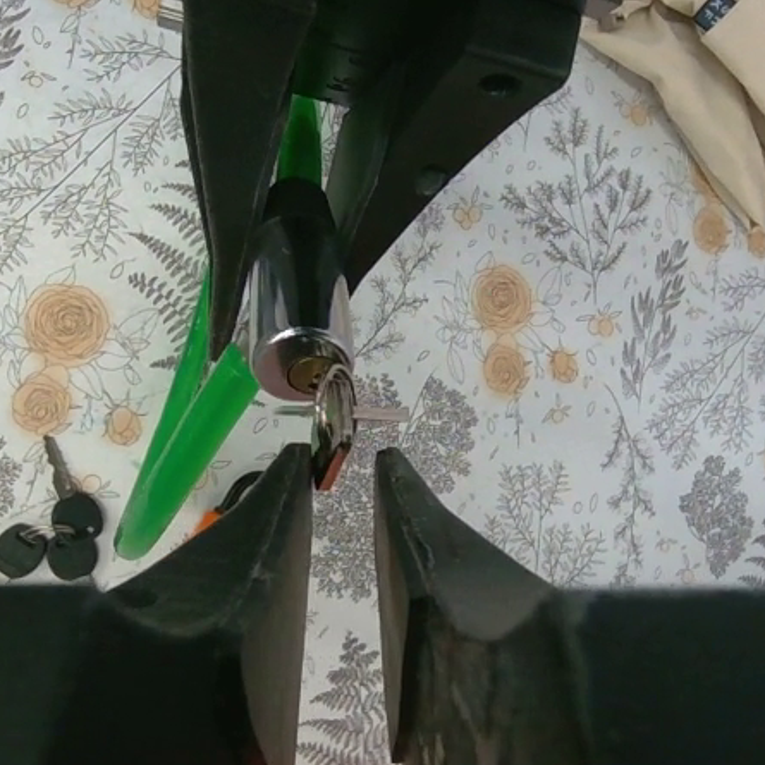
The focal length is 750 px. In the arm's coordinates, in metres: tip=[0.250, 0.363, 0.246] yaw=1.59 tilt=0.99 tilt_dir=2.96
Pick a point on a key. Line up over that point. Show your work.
Key: pixel (19, 549)
Going straight down, the gripper lands at: (343, 464)
Offset right in the image: about -0.087 m
Offset up in the image: about -0.047 m
Image right, in the arm's axes = (cos(yaw), sin(yaw)) = (cos(1.59), sin(1.59)) = (-0.019, 1.000)
Image up, in the arm's axes = (-sin(yaw), cos(yaw)) = (-1.000, -0.019)
Move = offset right * image right + offset up * image up = -0.087 * (-0.019, 1.000) + (-0.047) * (-1.000, -0.019) = (0.049, -0.086) m
Target = tip + move = (0.250, 0.363) + (0.049, -0.086) = (0.299, 0.277) m
Distance to move = sqrt(0.049^2 + (-0.086)^2) = 0.099 m
Lined up to begin with (within 0.02 m)? 0.099 >= 0.02, so no
